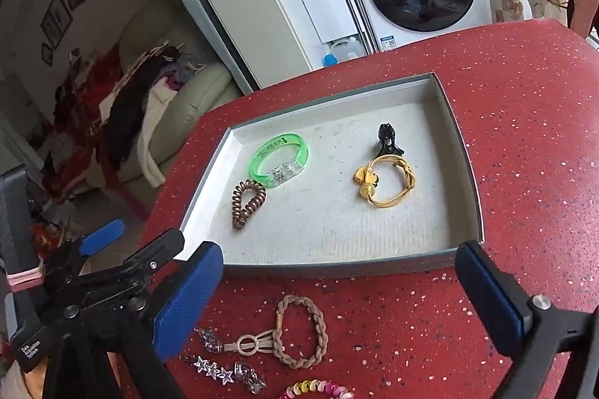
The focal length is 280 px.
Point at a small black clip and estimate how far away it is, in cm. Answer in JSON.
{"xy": [386, 133], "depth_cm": 25.4}
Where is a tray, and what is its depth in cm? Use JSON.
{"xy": [314, 226], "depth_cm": 24.5}
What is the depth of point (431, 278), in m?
0.18
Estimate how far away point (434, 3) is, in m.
1.02
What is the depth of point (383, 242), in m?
0.21
